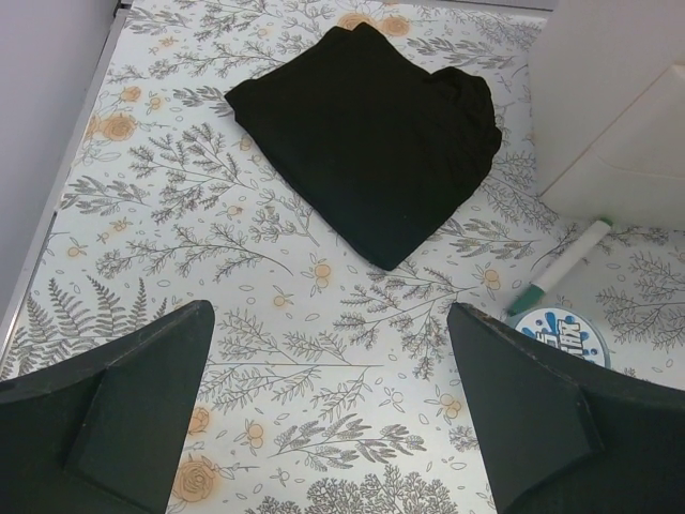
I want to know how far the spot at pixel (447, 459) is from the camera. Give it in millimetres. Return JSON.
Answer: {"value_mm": 298}
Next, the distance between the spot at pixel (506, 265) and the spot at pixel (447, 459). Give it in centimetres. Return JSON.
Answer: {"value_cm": 16.0}
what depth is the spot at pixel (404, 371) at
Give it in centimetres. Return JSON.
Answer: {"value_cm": 31.8}
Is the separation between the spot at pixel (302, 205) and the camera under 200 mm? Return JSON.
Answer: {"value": false}
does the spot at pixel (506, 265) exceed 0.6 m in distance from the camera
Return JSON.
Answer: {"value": false}
